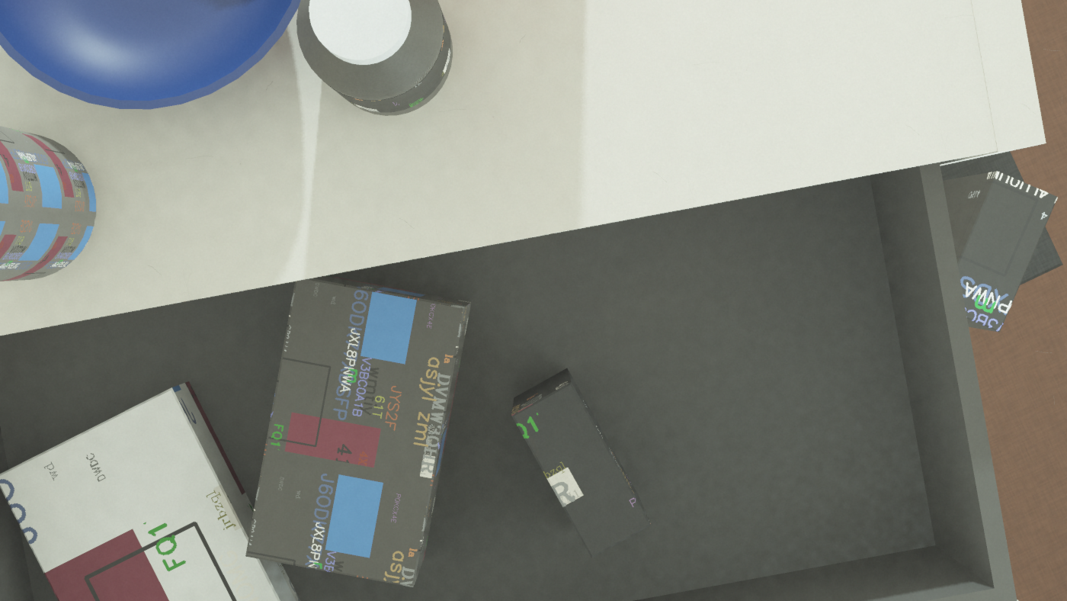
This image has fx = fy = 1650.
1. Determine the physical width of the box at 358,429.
about 0.072 m
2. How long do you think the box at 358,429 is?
about 0.119 m
